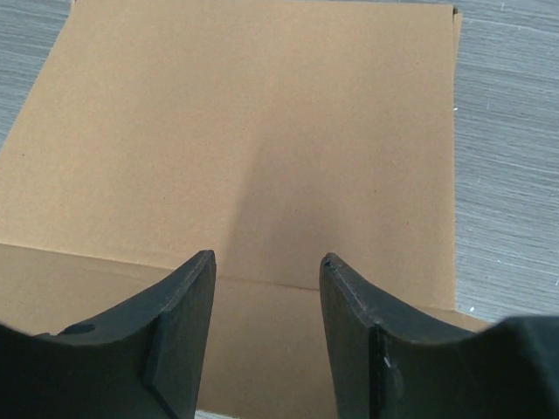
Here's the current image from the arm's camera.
The distance between the camera and the cardboard at pixel (234, 127) comes out to 21 cm.
Measured against the claw, the cardboard at pixel (234, 127) lies left.
